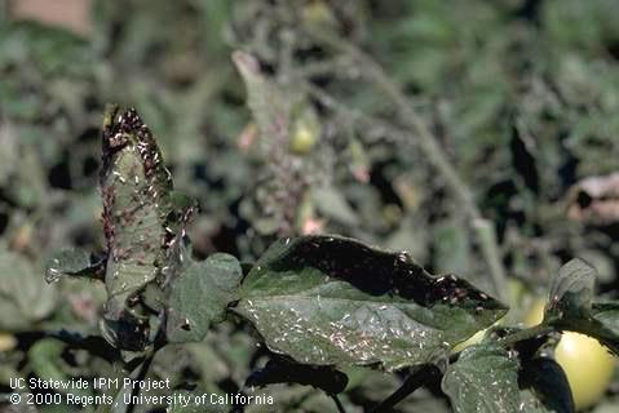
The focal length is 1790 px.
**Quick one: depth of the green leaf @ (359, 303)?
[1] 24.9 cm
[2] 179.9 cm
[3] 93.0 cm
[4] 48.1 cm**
[4]

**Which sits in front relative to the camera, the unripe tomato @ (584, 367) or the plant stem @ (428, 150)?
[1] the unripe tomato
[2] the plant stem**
[1]

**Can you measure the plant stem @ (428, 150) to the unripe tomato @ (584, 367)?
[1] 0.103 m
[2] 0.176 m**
[2]

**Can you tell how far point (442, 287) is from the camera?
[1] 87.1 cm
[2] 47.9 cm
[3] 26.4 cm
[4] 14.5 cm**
[2]

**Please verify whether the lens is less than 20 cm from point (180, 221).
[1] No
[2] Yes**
[1]

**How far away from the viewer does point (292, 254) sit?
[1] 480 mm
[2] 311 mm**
[1]

